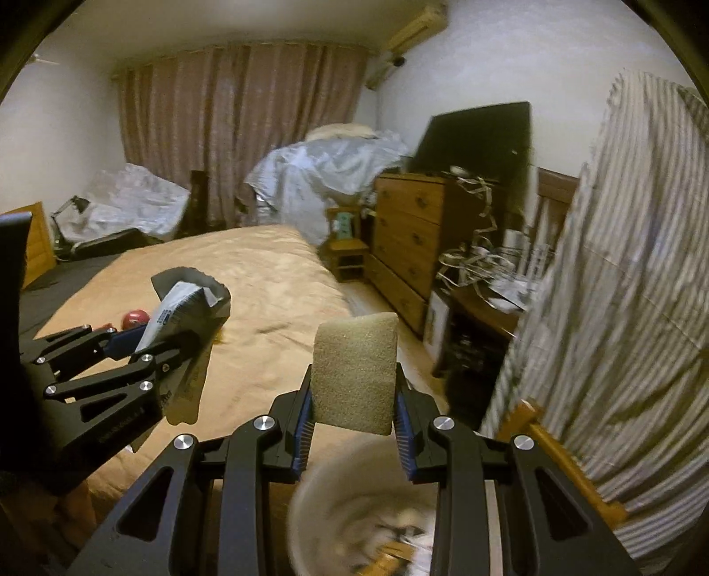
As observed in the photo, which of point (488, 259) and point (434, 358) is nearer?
point (488, 259)

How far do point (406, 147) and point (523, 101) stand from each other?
1.21 meters

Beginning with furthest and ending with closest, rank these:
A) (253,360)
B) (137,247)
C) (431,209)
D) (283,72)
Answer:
1. (283,72)
2. (137,247)
3. (431,209)
4. (253,360)

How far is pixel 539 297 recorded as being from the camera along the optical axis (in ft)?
2.05

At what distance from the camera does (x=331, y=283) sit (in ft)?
2.54

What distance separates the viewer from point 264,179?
2.16 metres

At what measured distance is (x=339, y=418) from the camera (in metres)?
0.09

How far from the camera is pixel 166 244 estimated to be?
4.163 ft

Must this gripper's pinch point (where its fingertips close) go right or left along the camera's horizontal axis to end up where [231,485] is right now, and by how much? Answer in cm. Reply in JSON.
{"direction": "left", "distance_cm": 3.1}

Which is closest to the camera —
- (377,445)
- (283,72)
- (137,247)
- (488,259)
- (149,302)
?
(377,445)

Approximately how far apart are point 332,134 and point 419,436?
8.699 ft

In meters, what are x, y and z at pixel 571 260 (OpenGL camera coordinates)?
(0.513, 0.093, -0.487)

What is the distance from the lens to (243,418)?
1.066 ft

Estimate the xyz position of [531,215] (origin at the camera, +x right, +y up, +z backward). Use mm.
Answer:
(844, 405, -1058)

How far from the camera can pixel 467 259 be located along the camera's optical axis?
3.553ft

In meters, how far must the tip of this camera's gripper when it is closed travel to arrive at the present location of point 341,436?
0.23

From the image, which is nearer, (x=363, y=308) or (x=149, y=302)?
(x=149, y=302)

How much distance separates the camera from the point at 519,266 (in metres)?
0.94

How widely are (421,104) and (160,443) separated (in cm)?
244.7

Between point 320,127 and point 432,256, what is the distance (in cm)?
198.4

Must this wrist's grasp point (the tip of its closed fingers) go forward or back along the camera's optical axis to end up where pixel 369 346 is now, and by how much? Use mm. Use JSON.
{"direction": "back", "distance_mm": 27}

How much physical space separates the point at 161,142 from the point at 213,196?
3.019 feet

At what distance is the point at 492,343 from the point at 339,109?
2789mm

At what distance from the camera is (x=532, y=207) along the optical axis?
1043mm

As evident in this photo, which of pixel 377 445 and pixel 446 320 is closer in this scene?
pixel 377 445

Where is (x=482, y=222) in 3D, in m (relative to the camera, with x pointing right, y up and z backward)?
(0.581, 0.355, -1.107)

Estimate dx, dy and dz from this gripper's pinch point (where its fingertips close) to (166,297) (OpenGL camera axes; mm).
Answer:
(-125, 39, -19)
